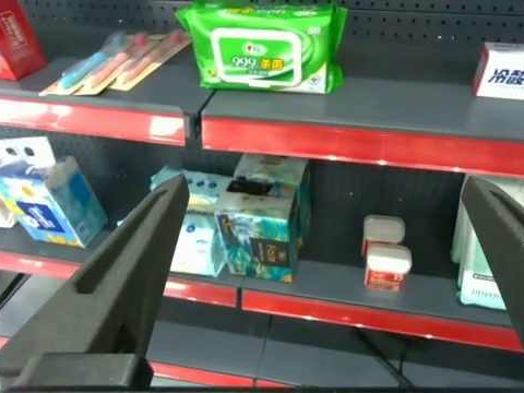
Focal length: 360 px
Given the teal box at (x=47, y=195) and the grey shelf board at (x=404, y=94), the farther one from the lens is the teal box.
Measured from the camera, the pale green pack at (x=265, y=45) is 0.45 metres away.
Edge to edge, the teal box at (x=47, y=195) spans 0.23 metres.
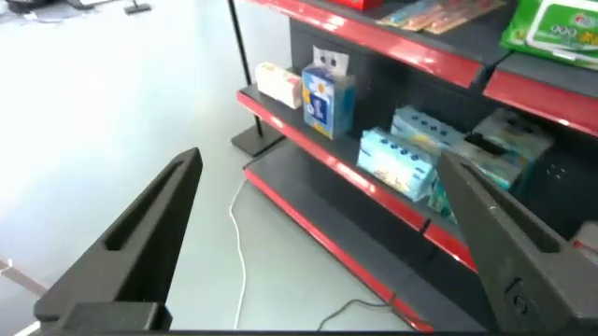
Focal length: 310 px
Measured from the camera, the teal box at (x=329, y=89) is 0.93 metres away.
